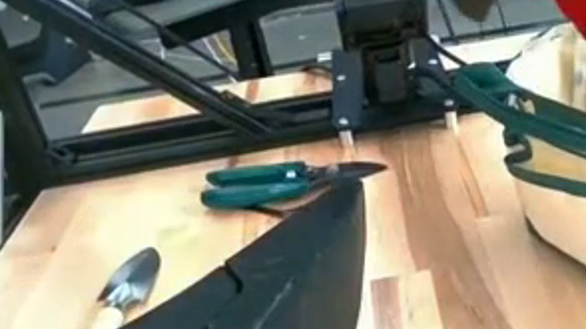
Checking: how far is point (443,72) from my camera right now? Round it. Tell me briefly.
Point (443,72) sits 0.68 m from the camera.
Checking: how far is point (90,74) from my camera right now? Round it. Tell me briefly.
Point (90,74) sits 2.81 m from the camera.
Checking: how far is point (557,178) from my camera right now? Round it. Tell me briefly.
Point (557,178) sits 0.38 m from the camera.
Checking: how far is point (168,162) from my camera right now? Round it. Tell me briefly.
Point (168,162) sits 0.70 m from the camera.
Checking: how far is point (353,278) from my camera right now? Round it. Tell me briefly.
Point (353,278) sits 0.10 m from the camera.
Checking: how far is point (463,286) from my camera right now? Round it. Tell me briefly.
Point (463,286) sits 0.45 m from the camera.
